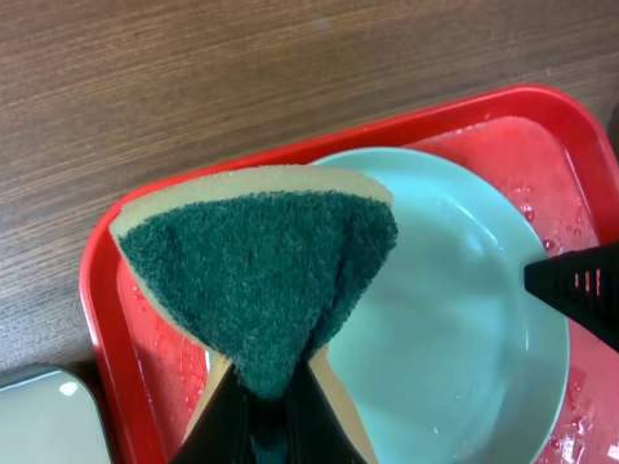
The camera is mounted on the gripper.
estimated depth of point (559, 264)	21.3 centimetres
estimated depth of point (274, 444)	7.9 centimetres
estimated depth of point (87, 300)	18.6 centimetres
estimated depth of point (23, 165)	20.3 centimetres
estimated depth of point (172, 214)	7.4 centimetres
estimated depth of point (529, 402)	23.2 centimetres
